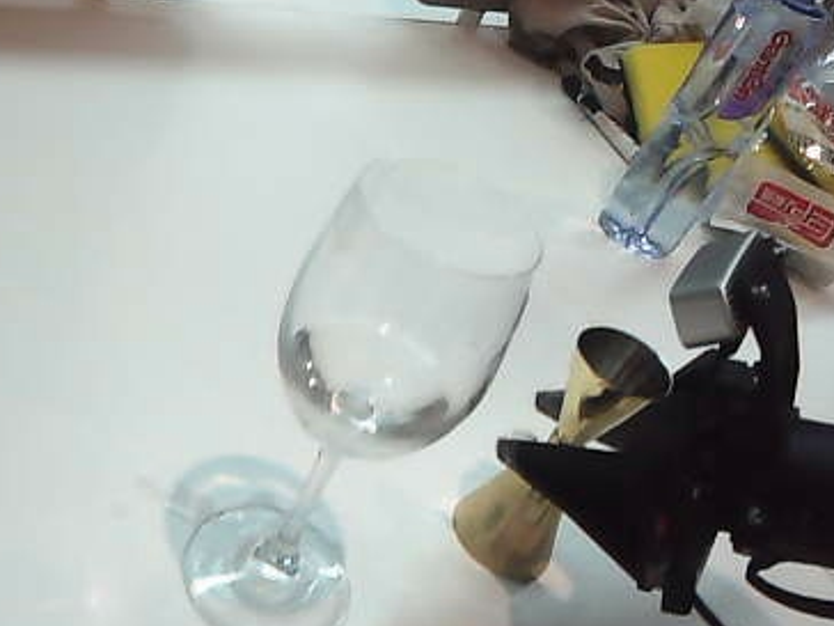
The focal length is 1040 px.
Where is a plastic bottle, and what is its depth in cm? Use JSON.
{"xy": [768, 28], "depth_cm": 68.7}
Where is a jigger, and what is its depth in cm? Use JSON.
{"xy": [505, 521], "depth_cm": 49.1}
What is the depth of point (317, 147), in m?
0.756
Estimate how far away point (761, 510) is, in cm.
40.3
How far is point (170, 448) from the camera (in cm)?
49.1
